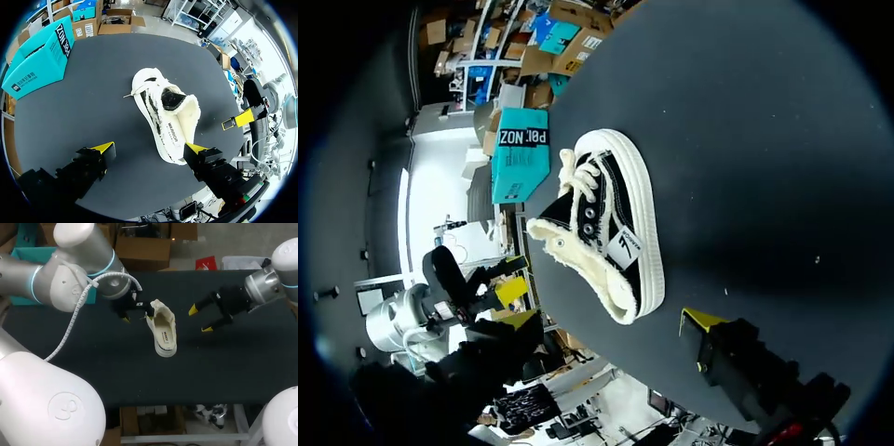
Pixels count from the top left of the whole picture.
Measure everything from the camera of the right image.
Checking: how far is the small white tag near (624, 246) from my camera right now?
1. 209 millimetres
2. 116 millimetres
1
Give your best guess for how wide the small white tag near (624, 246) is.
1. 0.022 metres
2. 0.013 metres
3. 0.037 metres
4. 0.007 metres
3
